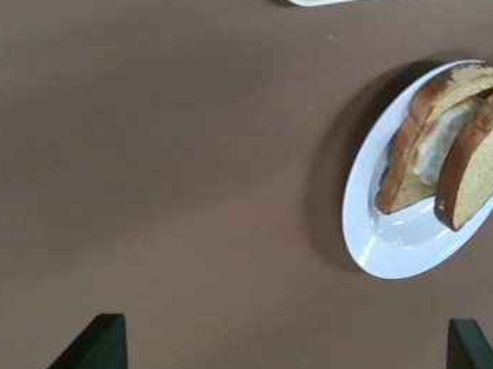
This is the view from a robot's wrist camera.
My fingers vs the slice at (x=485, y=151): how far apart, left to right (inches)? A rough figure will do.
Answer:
5 in to the right to line up with the slice at (x=485, y=151).
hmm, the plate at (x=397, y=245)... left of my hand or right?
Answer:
Right!
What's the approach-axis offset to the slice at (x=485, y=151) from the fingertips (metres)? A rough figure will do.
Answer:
About 0.27 m, forward only.
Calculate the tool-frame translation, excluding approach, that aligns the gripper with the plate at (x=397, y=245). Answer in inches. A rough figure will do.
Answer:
The sideways and vertical offset from the gripper's axis to the plate at (x=397, y=245) is 3 in to the right and 3 in down.
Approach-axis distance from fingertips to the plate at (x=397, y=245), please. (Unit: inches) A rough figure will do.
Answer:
Something like 14 in.
